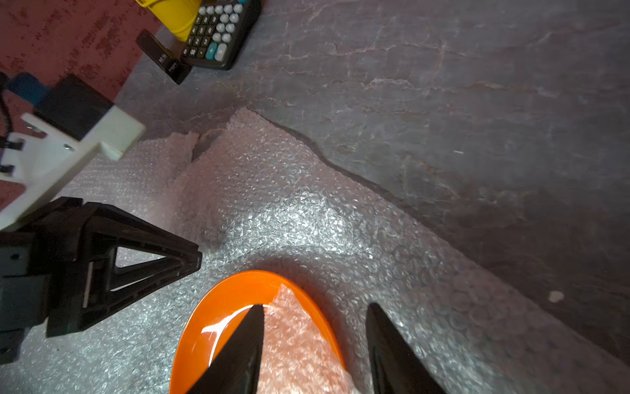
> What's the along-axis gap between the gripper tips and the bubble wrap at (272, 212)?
12.2 centimetres
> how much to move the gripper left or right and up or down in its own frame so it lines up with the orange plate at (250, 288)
Left: 5.2 centimetres, then down: 6.2 centimetres
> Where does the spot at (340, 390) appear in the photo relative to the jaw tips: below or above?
Below
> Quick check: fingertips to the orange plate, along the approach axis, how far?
7.0 centimetres
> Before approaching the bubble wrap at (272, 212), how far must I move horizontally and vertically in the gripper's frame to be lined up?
Left: 3.9 centimetres, then down: 2.5 centimetres
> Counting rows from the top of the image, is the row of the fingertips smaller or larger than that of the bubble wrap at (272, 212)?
Larger
